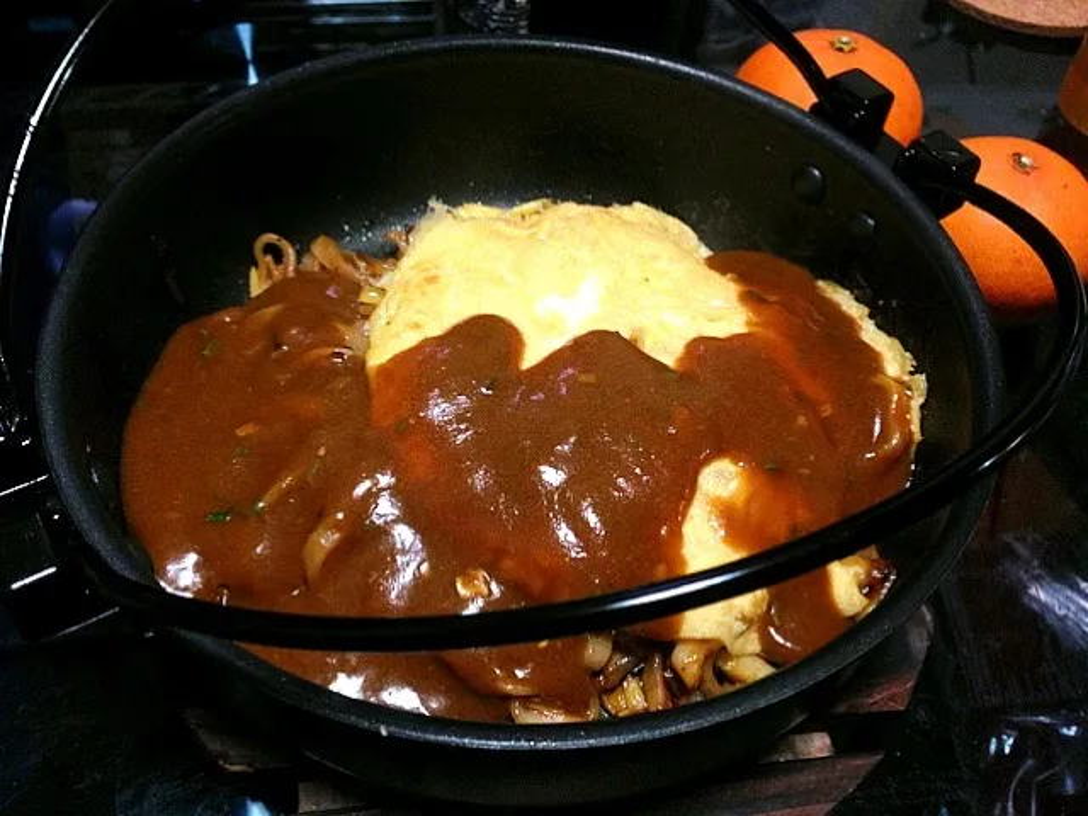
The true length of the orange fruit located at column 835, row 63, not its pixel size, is seven centimetres.
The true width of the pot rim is twenty-three centimetres.
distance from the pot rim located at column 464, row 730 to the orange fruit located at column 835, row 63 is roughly thirty-four centimetres
